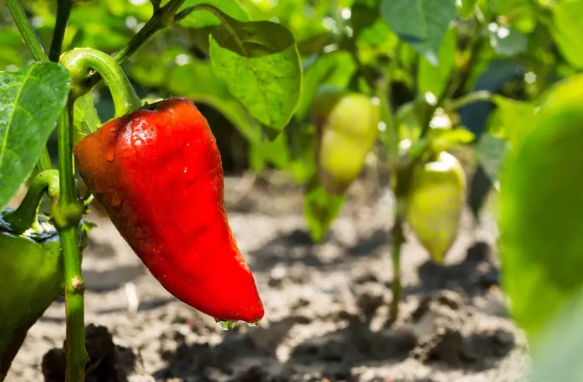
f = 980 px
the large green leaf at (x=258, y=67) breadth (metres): 0.04
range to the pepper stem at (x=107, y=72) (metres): 0.41
